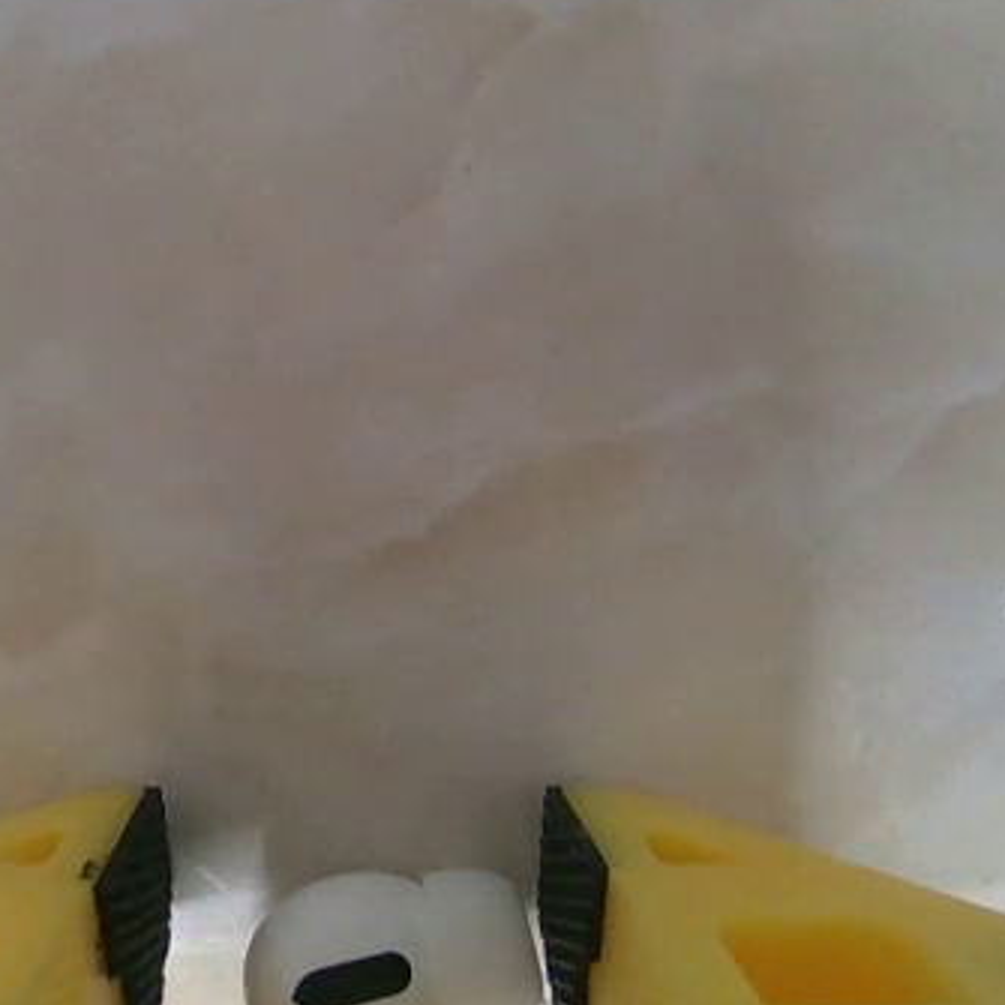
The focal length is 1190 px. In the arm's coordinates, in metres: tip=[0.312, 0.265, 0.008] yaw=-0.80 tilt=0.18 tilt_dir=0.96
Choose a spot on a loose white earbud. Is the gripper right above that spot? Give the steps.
Loose white earbud: at (382, 979)
Going straight down, the gripper lands at: (359, 845)
Gap right in the image ≈ 0.002 m
Gap up in the image ≈ -0.004 m
Image right, in the arm's axes = (cos(yaw), sin(yaw)) = (cos(-0.80), sin(-0.80)) = (0.697, -0.717)
Image up, in the arm's axes = (-sin(yaw), cos(yaw)) = (0.717, 0.697)
Move = gap right × image right + gap up × image up = 0.002 × (0.697, -0.717) + (-0.004) × (0.717, 0.697) = (-0.001, -0.004) m
Goal = tip + move = (0.312, 0.265) + (-0.001, -0.004) = (0.311, 0.261) m
Length of the move = √((-0.001)² + (-0.004)²) = 0.004 m
Lined up (within 0.02 m)? 0.004 < 0.02, so yes
